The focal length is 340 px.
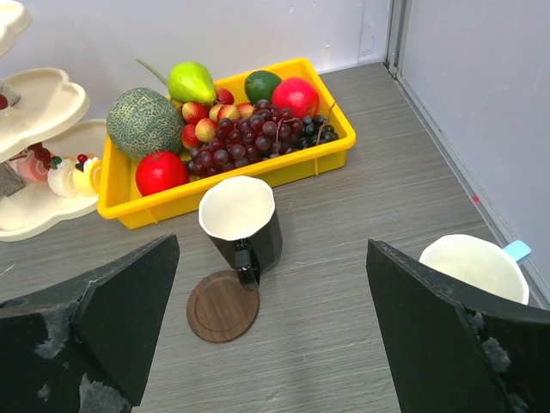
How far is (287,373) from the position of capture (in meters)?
0.352

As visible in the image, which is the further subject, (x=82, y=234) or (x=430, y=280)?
(x=82, y=234)

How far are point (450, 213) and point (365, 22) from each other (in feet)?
1.396

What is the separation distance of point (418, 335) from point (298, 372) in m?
0.291

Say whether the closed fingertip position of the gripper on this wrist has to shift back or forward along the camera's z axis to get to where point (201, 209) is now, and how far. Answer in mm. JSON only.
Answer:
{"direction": "forward", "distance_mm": 209}

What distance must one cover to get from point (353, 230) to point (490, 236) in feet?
0.544

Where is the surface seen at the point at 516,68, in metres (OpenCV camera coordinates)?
(0.278, -0.159, 0.384)

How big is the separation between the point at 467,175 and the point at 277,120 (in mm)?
303

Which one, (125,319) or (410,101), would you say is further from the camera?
(410,101)

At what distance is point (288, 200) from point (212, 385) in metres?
0.257

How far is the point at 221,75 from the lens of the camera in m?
0.691

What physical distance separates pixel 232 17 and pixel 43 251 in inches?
19.94

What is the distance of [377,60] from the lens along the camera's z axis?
2.331 ft

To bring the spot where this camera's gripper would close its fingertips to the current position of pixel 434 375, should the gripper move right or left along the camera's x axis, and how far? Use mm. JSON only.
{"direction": "right", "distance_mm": 44}

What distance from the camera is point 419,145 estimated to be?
52.3 cm

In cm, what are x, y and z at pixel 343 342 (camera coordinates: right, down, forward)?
(7.3, 14.8, 36.3)

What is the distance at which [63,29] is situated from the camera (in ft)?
1.924

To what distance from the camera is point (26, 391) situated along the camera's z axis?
65 mm

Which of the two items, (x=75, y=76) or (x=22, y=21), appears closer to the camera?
(x=22, y=21)

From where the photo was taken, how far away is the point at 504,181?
44.1 cm

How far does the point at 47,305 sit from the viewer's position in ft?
0.237

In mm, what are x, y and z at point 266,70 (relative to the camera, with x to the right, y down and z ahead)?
(-17, -243, 601)

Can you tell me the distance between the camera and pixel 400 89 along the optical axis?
616 mm

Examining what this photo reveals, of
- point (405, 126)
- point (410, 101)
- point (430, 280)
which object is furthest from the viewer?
point (410, 101)

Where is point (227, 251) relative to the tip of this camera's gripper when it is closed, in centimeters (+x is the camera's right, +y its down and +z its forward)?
(-4.9, 3.0, 20.7)

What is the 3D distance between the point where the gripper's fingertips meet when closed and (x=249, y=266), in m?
0.183

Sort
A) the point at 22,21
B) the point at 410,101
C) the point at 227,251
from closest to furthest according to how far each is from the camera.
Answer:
the point at 227,251, the point at 22,21, the point at 410,101
